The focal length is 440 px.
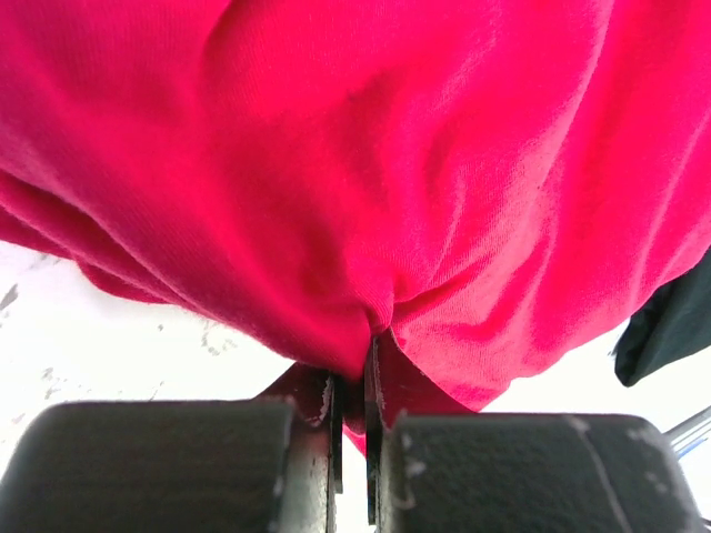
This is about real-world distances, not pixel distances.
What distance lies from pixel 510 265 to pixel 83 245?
0.389 ft

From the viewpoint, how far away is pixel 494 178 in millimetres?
114

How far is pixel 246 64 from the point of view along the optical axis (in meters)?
0.083

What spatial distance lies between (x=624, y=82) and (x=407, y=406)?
4.83 inches

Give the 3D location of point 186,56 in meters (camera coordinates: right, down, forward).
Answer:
(-0.032, -0.039, 0.079)

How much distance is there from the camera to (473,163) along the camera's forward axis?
11.1cm

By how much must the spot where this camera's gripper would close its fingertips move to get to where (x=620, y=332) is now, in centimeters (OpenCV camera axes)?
(17.9, 2.6, 14.7)

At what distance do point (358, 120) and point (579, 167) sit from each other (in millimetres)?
89

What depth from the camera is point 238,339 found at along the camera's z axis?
0.136 metres

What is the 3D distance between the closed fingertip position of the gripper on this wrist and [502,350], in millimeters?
57

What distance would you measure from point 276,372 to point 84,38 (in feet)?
0.360

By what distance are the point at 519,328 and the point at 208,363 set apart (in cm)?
10.9

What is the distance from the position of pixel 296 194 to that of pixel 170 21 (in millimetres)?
39

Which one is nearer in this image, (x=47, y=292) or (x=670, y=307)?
(x=47, y=292)

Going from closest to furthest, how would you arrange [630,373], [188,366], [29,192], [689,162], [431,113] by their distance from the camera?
1. [29,192]
2. [431,113]
3. [188,366]
4. [689,162]
5. [630,373]

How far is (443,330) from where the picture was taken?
0.471 feet

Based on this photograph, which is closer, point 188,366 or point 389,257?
point 389,257

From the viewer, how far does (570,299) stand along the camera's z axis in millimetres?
159

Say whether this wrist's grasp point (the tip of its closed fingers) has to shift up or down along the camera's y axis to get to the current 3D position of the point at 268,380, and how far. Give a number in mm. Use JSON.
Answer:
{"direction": "down", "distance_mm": 20}

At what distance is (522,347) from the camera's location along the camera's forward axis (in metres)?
0.166

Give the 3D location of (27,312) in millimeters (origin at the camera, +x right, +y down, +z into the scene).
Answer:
(-79, 10, 101)

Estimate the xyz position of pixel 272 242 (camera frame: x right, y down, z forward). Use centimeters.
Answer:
(-1.9, -0.6, 9.5)

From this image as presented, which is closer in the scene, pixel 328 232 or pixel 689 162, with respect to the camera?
pixel 328 232

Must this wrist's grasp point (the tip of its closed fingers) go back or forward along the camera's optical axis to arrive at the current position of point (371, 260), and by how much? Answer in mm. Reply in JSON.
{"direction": "back", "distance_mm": 47}

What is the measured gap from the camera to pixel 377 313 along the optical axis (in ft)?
0.351

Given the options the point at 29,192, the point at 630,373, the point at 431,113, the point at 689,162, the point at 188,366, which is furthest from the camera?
the point at 630,373

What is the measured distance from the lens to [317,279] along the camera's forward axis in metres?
0.099
